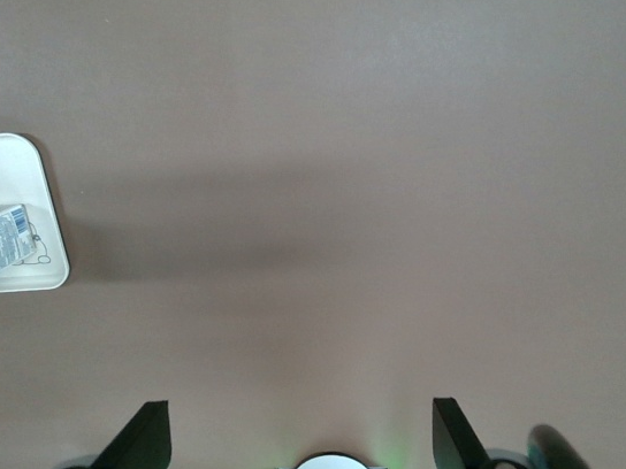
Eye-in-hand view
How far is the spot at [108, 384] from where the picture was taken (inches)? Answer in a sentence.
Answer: The depth of the spot at [108, 384] is 27.7 inches.
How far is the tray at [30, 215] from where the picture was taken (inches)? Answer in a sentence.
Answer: The depth of the tray at [30, 215] is 24.6 inches.
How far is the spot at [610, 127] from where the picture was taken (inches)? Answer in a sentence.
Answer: The depth of the spot at [610, 127] is 21.4 inches.
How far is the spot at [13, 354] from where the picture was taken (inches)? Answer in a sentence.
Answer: The depth of the spot at [13, 354] is 27.5 inches.
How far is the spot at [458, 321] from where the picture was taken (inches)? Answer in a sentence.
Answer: The depth of the spot at [458, 321] is 24.9 inches.
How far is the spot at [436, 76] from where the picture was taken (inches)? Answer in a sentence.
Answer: The depth of the spot at [436, 76] is 21.3 inches.
